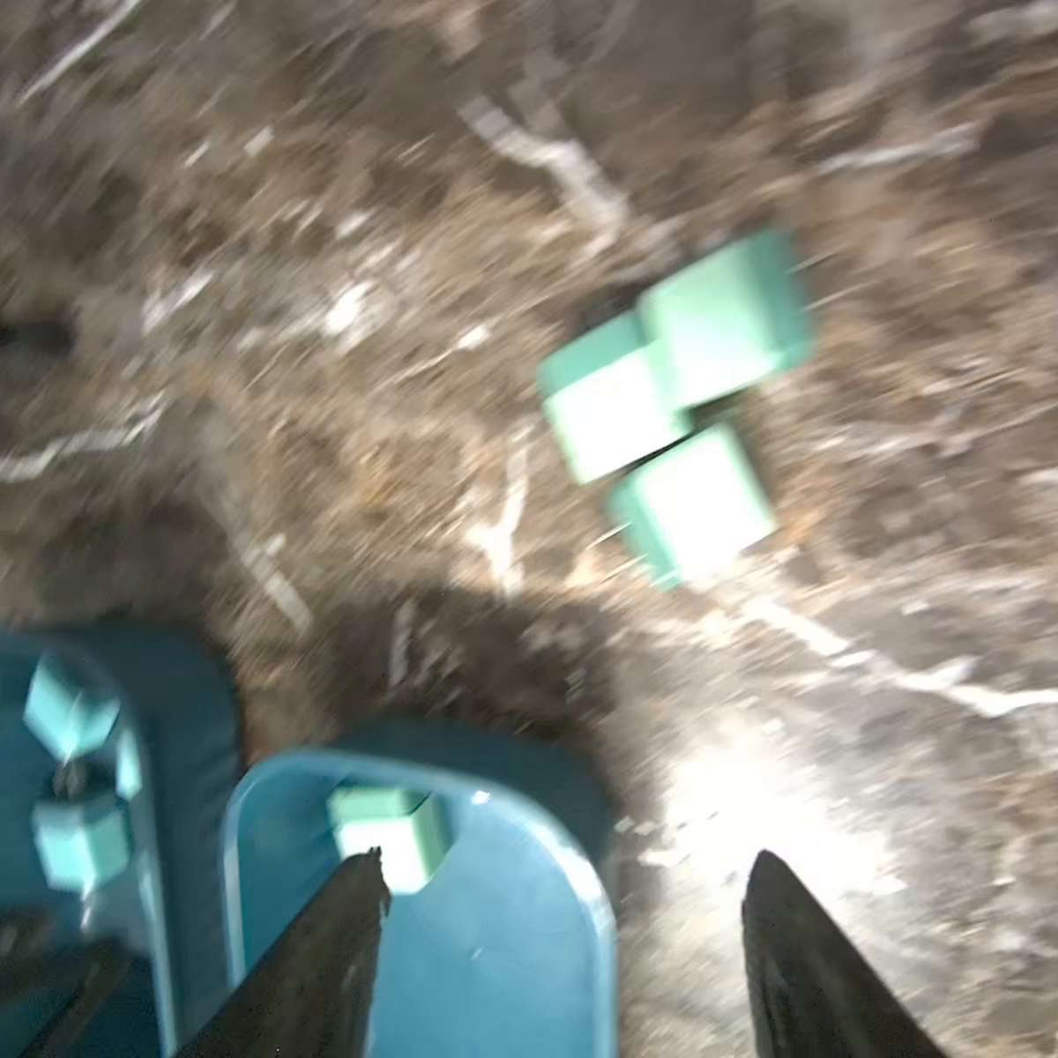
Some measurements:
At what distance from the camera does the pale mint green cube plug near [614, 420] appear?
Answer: roughly 21.3 cm
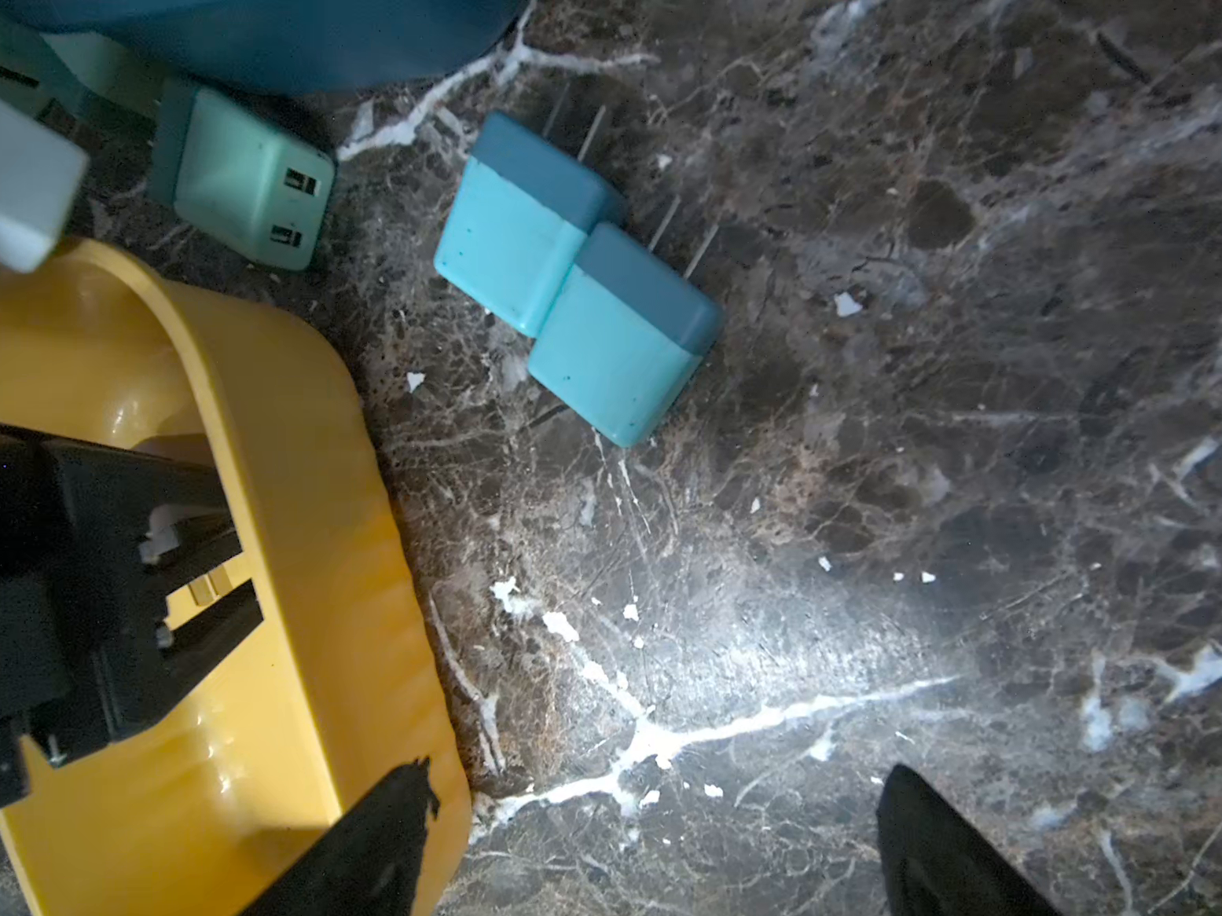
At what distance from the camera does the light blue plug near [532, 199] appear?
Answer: roughly 14.6 cm
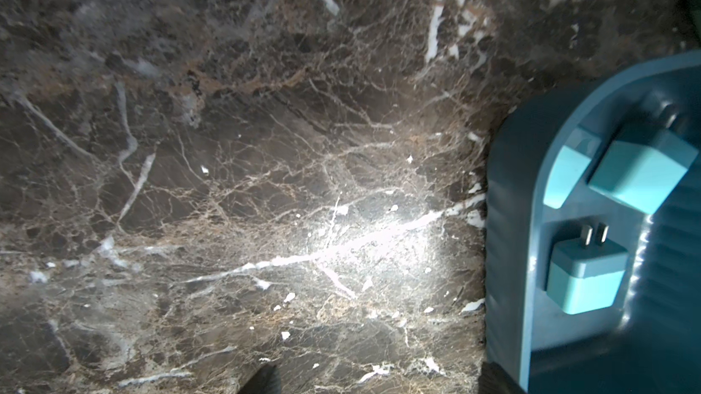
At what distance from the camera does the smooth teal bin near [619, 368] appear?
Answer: roughly 24.4 cm
